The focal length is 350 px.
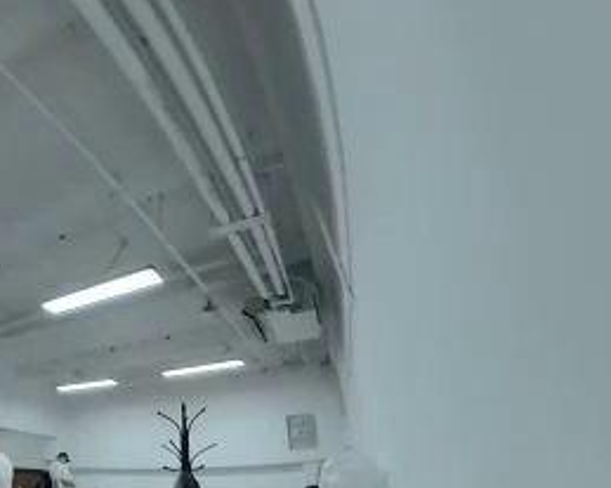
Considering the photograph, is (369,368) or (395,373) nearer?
(395,373)

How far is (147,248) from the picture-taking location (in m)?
3.420

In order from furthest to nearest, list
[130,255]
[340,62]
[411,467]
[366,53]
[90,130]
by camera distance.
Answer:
[130,255]
[90,130]
[411,467]
[340,62]
[366,53]

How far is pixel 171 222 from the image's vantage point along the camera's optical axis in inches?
129.22

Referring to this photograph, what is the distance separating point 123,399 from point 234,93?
18.030ft

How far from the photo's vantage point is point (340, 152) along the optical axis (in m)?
1.195

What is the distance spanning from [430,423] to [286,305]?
2844 millimetres

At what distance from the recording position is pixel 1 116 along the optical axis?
6.385 ft

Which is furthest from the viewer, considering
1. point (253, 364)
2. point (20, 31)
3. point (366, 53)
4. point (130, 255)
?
point (253, 364)

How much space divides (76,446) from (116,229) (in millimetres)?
4886

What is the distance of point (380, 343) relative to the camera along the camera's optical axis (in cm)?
143.6

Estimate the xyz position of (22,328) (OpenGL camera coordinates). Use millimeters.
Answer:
(-3837, -1091, -3775)

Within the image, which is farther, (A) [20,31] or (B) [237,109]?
(B) [237,109]

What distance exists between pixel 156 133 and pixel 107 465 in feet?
18.344

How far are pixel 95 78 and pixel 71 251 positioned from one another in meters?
1.881

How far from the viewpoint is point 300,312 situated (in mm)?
3766

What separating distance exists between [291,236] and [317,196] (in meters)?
1.516

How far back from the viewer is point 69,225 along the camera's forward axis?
113.41 inches

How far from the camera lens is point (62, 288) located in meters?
3.534

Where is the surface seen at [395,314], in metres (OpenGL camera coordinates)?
(0.261, -0.193, -1.091)

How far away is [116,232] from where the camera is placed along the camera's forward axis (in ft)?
10.311

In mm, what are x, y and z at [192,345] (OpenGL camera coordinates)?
(-1614, -1508, -5062)

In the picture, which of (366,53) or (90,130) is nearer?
(366,53)
